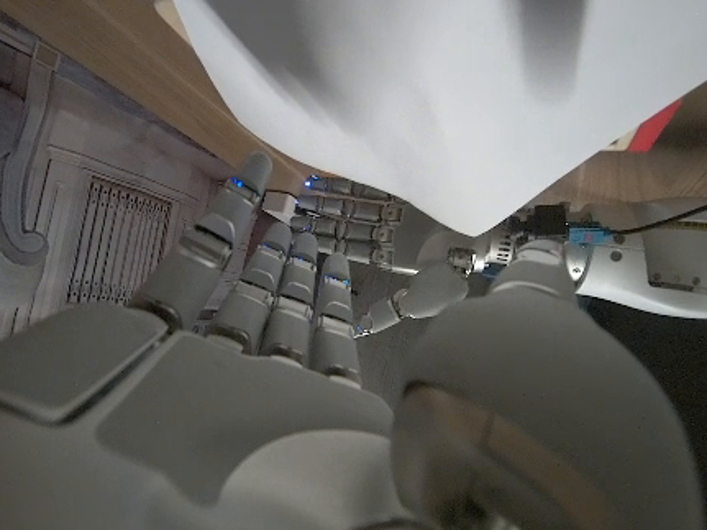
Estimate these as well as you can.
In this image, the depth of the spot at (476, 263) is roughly 13 inches.
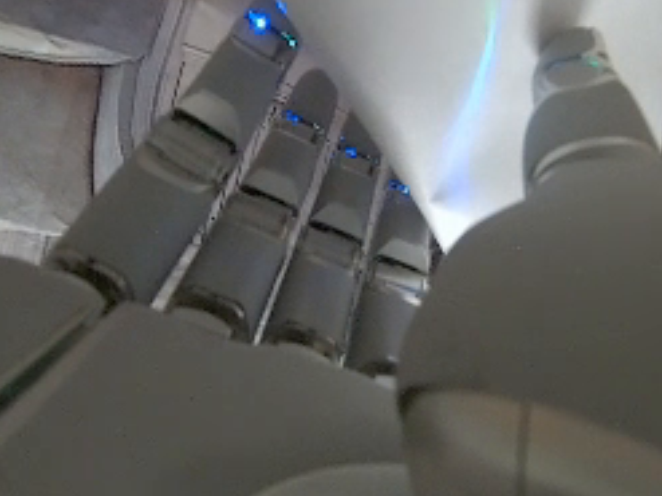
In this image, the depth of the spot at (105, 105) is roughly 25 inches.
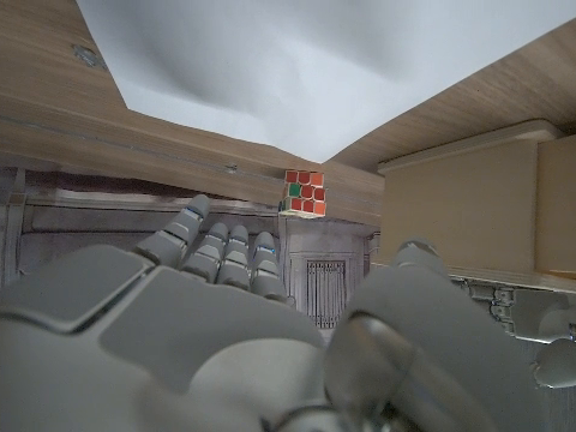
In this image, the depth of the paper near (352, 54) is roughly 6 inches.
